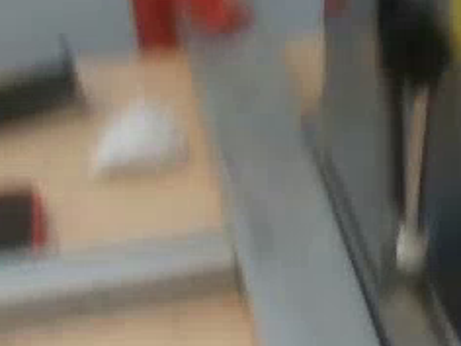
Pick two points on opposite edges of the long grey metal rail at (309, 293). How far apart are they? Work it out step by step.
True size ≈ 5.1 cm
Opposite edges: (250, 307), (359, 283)
Size in the image = √((359 - 250)² + (307 - 283)²) = 112 px
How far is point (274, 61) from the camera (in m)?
0.699
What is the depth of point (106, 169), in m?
0.696
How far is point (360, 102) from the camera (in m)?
0.547
